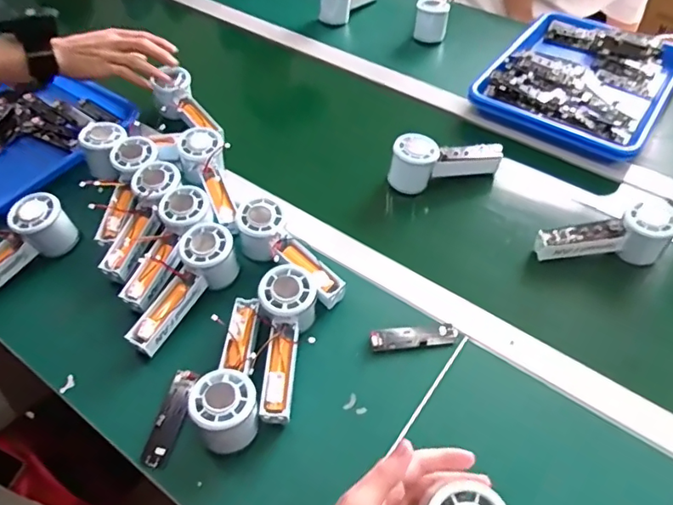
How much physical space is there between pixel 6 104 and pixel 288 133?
1.071 m

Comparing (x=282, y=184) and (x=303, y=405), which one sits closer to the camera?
(x=303, y=405)

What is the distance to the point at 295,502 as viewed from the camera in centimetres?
48.7

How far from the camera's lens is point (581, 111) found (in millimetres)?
774

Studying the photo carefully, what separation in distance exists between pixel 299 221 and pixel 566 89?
48.3cm

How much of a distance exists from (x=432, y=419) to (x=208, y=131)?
0.453 metres

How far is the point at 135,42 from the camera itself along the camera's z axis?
741 mm

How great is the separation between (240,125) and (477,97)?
1074 millimetres

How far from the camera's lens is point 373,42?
106.5 cm

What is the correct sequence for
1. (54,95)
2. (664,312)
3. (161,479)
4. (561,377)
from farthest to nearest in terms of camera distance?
(664,312) > (54,95) > (561,377) > (161,479)

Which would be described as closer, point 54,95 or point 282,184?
point 54,95

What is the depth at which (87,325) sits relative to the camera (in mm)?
573

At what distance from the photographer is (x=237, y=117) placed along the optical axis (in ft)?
5.497

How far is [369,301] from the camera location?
0.574 metres

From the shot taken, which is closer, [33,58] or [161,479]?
[161,479]

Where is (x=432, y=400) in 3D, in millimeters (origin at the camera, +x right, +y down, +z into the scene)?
(99, 152, 546)

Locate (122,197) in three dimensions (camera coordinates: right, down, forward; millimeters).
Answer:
(-258, -66, 639)

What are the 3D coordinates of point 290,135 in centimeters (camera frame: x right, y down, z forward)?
(-16.0, -40.3, 182.2)

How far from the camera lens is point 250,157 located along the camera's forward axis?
184.0 centimetres

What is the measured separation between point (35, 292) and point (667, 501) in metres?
0.677

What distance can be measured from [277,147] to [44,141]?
3.634ft

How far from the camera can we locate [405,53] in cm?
96.2

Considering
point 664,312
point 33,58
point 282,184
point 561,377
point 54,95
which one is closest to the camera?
point 561,377
